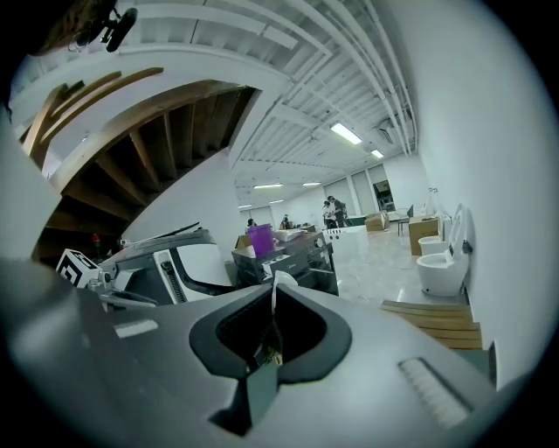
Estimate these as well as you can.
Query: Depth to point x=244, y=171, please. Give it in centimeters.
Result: 343.2 cm.
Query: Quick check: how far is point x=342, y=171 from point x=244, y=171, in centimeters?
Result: 348.9 cm.
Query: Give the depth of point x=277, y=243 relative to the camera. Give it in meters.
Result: 0.977 m.
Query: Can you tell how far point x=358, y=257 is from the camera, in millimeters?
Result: 2740 mm.
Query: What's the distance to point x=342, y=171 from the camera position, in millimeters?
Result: 4459 mm.
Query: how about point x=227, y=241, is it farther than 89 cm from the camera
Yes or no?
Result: Yes.
